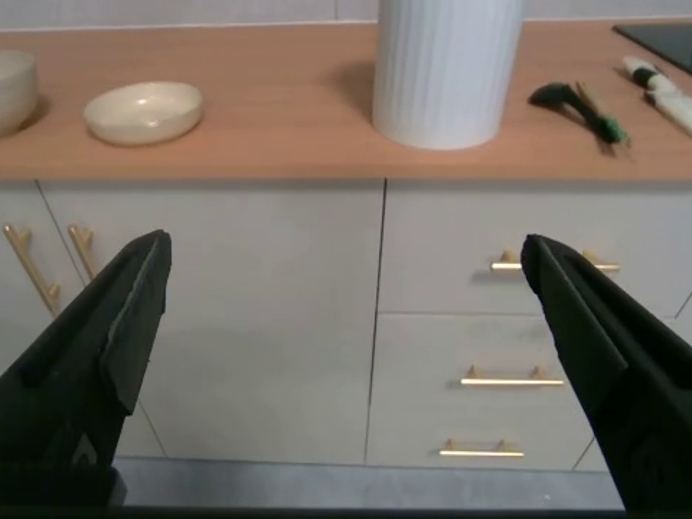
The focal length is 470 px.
**How far is the spot at pixel (x=671, y=199) from the spot at pixel (x=193, y=330), in centimetres?**
About 64.7 centimeters.

**distance camera the spot at pixel (x=107, y=234)
Measure in centimetres.**
About 57.4 centimeters.

**distance camera the spot at pixel (x=671, y=199)
Measure in centimetres.**
About 54.6 centimeters.

**Distance, the spot at pixel (x=400, y=463) to the spot at pixel (x=401, y=152), in centimetres?**
About 77.7 centimeters.

**How far from the camera would you say the spot at pixel (x=401, y=152) is, in centimetres?**
About 50.8 centimeters.

**is the camera less than 20 centimeters away from the spot at pixel (x=67, y=382)**
Yes.

**Which of these two is further from the camera: the spot at pixel (x=400, y=463), the spot at pixel (x=193, y=330)?**
The spot at pixel (x=400, y=463).

